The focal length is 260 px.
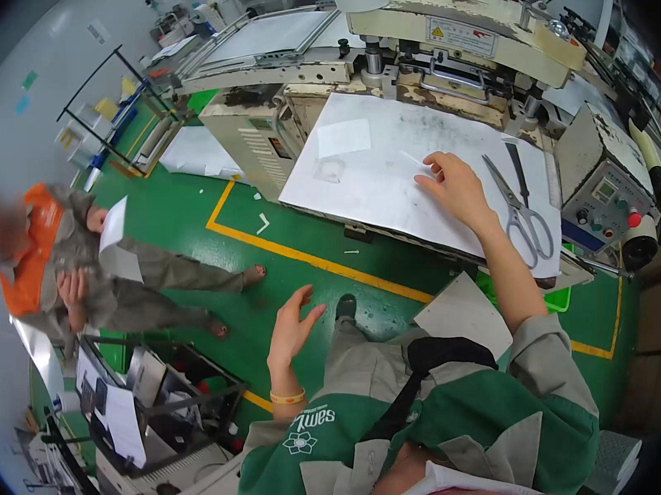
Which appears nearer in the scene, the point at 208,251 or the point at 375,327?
the point at 375,327

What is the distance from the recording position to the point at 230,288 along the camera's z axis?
1329 mm

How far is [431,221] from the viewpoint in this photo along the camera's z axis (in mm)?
376

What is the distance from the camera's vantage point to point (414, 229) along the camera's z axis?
383 millimetres

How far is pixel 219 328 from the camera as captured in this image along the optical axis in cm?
132.7

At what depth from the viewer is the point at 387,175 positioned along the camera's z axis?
41.8cm

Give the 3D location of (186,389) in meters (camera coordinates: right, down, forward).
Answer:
(-0.617, 0.617, 0.843)

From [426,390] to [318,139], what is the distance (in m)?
0.461

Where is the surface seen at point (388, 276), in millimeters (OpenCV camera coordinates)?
(306, 150, 1315)

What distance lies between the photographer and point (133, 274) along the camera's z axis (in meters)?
0.565

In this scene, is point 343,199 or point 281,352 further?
point 343,199

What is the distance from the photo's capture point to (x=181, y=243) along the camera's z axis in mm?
1728

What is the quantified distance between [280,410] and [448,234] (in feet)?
1.255

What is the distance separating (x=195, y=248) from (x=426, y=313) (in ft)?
4.963

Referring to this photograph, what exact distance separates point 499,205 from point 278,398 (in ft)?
1.569

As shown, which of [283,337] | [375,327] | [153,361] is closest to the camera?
[283,337]

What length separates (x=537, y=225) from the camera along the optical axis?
1.109 feet

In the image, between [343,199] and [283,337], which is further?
[343,199]

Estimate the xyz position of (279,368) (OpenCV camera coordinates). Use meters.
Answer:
(-0.076, 0.184, 0.352)

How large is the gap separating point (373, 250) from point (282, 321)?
97.8 cm

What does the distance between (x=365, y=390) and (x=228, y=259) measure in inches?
55.46

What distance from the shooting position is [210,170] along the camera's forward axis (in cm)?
159.8

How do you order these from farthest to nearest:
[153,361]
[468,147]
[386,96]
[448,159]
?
[153,361] → [386,96] → [468,147] → [448,159]
